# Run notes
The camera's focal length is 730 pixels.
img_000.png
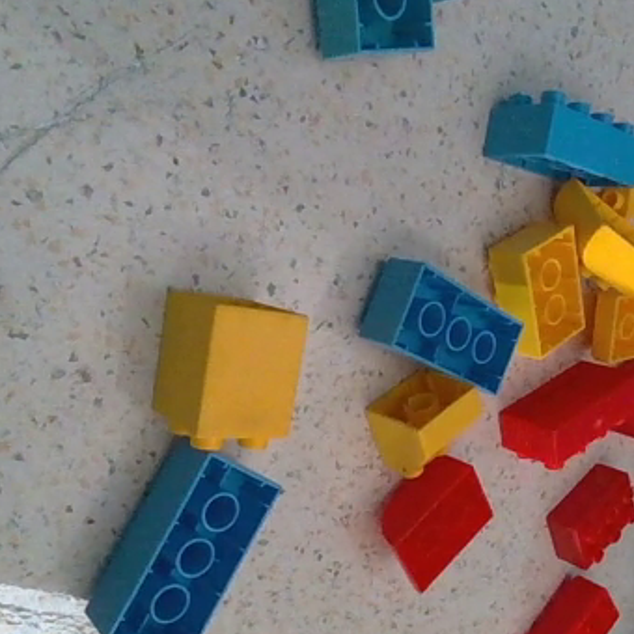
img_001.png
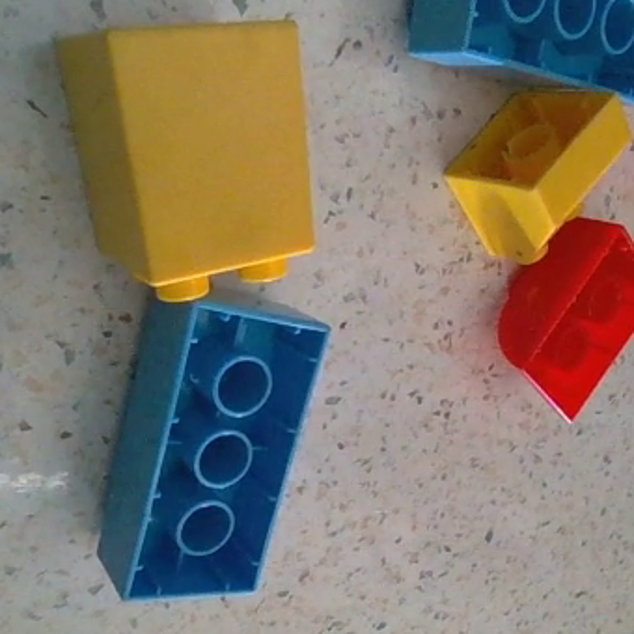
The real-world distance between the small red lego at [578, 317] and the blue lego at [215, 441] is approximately 10.7 centimeters.
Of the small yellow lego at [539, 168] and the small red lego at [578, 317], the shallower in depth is the small yellow lego.
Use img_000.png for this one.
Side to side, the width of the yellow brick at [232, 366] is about 4.3 centimeters.
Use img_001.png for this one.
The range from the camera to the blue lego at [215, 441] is 15.4 centimeters.
